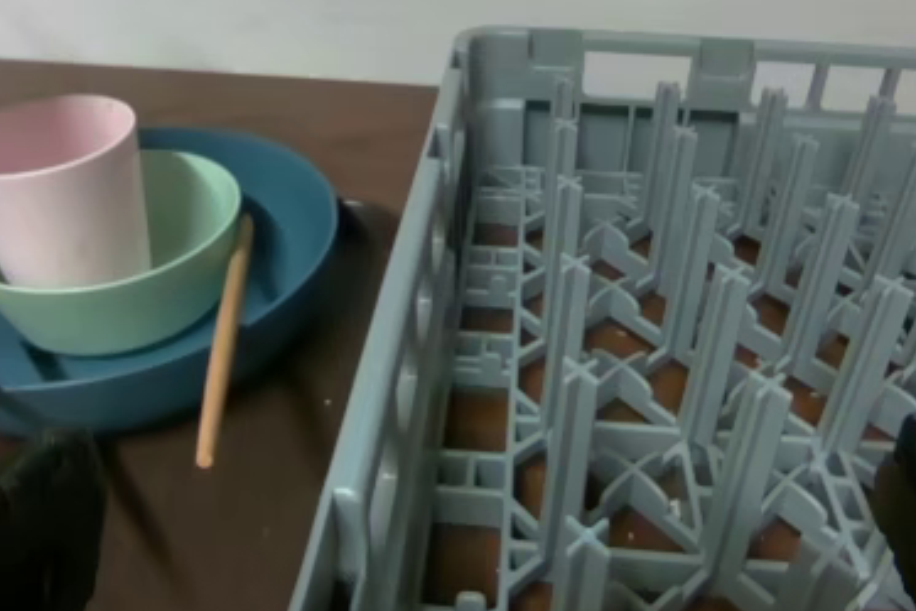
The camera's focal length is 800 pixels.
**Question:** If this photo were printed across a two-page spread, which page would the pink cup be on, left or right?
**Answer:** left

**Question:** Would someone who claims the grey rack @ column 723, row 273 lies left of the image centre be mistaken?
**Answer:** yes

